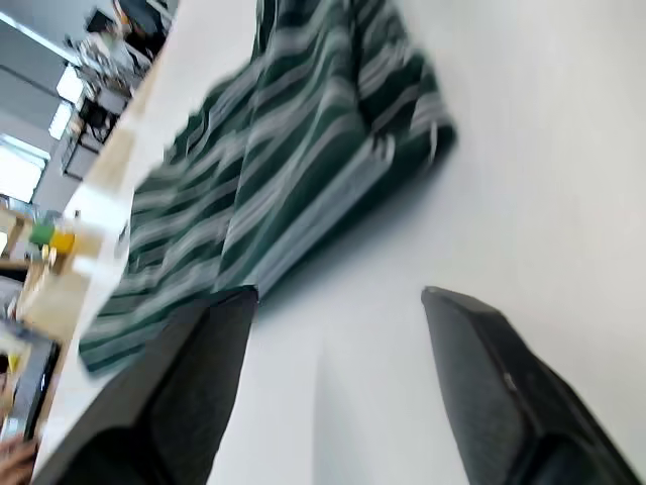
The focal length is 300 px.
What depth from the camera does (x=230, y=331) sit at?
8.0 cm

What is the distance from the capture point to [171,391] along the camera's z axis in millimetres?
56

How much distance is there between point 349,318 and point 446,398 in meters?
0.051

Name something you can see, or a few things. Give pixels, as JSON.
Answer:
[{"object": "shirt", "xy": [273, 182]}]

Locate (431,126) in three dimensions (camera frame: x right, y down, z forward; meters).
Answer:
(0.039, -0.053, 0.118)

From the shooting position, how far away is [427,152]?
0.383 ft

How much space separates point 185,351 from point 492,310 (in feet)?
0.219

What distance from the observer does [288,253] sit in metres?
0.139

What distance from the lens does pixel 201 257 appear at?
204 millimetres

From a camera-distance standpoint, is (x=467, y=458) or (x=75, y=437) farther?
(x=467, y=458)

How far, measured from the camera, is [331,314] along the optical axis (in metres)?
0.133

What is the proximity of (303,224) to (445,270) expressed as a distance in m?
0.061

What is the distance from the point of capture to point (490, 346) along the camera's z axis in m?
0.061

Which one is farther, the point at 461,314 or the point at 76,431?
the point at 461,314

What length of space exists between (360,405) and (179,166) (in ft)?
0.969

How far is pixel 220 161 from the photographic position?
236mm

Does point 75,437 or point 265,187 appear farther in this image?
point 265,187

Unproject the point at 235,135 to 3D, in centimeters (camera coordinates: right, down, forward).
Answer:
(-7.2, -9.8, 23.4)
